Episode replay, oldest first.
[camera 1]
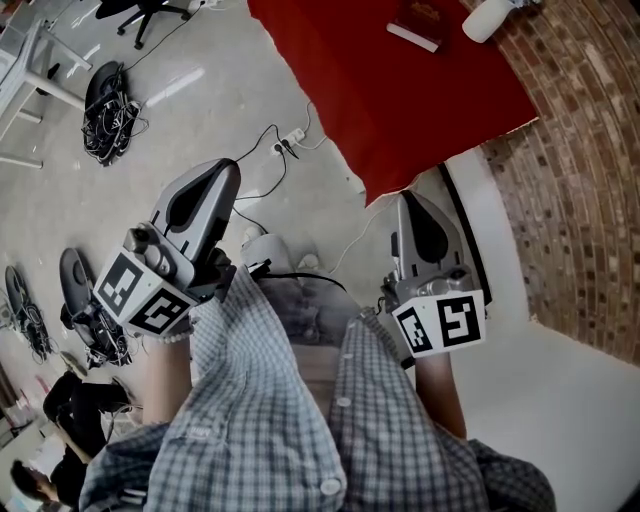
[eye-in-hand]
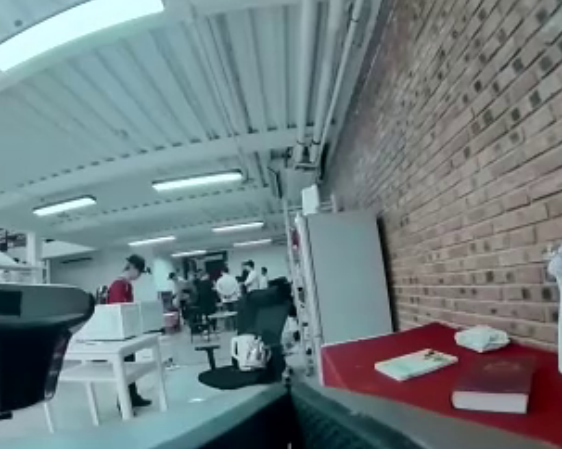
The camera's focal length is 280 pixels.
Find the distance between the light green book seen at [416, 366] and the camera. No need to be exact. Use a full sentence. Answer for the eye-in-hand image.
From where the picture was taken, the light green book seen at [416, 366] is about 0.7 m away.

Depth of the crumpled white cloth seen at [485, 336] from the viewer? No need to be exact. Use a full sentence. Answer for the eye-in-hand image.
The range from the camera to the crumpled white cloth seen at [485, 336] is 0.7 m.

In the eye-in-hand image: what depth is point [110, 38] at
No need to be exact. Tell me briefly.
The depth at point [110, 38] is 1.5 m.

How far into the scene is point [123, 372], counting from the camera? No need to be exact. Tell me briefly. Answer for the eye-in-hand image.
The camera is separated from point [123, 372] by 1.4 m.

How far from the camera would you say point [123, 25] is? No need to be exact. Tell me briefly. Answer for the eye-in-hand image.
In camera coordinates, point [123, 25] has a depth of 1.5 m.

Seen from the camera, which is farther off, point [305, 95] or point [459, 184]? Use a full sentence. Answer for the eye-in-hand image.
Of point [305, 95] and point [459, 184], the one farther from the camera is point [305, 95].

